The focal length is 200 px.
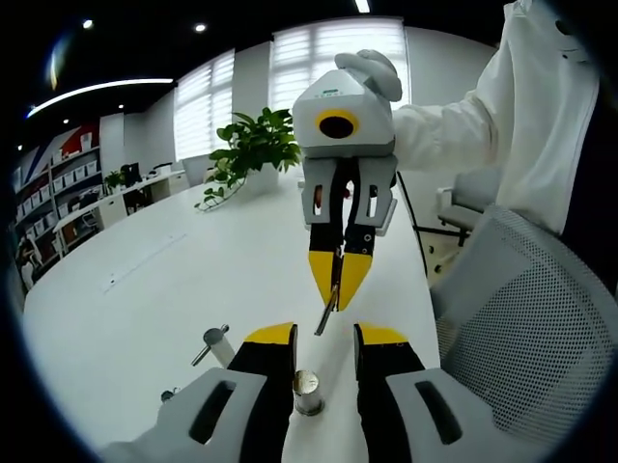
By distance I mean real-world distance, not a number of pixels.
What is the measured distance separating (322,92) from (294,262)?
292 millimetres

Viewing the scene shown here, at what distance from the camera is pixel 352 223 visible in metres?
0.155

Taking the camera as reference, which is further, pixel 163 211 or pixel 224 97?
pixel 224 97

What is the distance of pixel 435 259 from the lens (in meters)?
1.664

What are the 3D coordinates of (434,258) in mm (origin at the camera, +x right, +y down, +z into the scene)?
(1047, 222, 1689)

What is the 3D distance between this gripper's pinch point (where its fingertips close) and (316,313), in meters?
0.144

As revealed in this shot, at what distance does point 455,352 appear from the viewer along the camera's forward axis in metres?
0.196

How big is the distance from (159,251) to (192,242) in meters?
0.094

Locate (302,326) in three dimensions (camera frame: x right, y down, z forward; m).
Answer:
(-0.023, 0.112, 0.231)

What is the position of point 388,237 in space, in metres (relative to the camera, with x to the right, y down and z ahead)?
(0.151, 0.006, 0.444)

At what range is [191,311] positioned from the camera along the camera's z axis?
23.6cm

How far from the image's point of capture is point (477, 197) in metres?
1.499

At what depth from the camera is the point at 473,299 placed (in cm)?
20.4

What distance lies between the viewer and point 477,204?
59.50 inches

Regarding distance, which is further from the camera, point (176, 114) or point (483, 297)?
point (176, 114)

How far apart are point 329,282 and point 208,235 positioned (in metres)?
0.426

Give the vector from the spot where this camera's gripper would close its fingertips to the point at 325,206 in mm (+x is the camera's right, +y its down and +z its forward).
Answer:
(0, -81, 48)

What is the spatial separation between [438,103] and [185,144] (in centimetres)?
408.1

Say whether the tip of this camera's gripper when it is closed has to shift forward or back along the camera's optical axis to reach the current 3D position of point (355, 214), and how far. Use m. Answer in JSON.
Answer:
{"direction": "forward", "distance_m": 0.042}

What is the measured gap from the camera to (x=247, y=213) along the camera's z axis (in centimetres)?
59.9

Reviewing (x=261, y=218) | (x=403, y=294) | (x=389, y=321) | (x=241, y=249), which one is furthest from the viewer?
(x=261, y=218)

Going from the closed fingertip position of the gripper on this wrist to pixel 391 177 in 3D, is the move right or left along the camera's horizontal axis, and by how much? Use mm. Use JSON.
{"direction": "right", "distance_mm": 53}

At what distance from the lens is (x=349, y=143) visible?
0.462 ft

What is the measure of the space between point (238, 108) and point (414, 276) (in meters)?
3.047

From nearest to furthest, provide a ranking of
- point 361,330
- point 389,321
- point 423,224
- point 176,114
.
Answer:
point 361,330 < point 389,321 < point 423,224 < point 176,114

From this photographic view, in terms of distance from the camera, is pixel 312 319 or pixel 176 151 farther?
pixel 176 151

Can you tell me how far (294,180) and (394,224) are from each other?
0.678 meters
